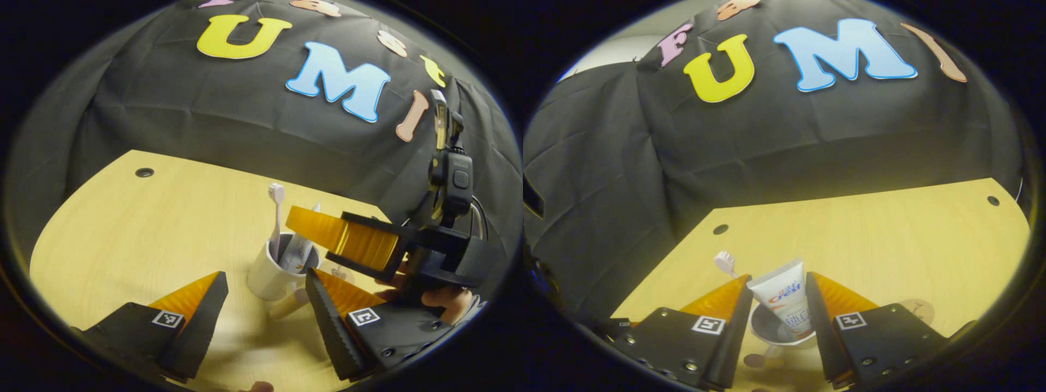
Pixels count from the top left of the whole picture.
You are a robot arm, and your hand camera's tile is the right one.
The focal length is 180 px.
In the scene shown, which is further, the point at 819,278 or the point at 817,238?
the point at 817,238

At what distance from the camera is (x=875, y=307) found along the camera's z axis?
7.3 centimetres

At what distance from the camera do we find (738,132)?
512 mm

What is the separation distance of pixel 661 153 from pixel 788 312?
785 mm

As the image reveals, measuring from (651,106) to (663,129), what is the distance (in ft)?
0.535

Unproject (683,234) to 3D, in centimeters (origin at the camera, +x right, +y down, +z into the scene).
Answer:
(-46.4, 19.8, 68.5)

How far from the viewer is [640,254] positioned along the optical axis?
0.615 m

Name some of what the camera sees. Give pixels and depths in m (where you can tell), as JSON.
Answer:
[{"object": "toothbrush", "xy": [725, 263]}, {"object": "cup", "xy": [774, 332]}, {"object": "desktop", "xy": [889, 239], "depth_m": 0.293}, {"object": "toothpaste", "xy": [788, 300], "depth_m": 0.114}, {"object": "coaster", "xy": [918, 310]}]

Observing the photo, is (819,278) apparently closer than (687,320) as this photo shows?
No

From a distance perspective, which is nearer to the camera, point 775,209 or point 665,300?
point 665,300

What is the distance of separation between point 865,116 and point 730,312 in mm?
490

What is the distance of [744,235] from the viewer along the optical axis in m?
0.433

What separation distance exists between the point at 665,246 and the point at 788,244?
0.655m

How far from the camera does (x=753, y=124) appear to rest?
489 mm

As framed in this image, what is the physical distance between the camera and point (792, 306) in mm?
116

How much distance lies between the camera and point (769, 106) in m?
0.448

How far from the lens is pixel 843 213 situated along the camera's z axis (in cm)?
41.1

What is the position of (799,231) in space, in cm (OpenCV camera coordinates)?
(3.6, 9.5, 39.7)
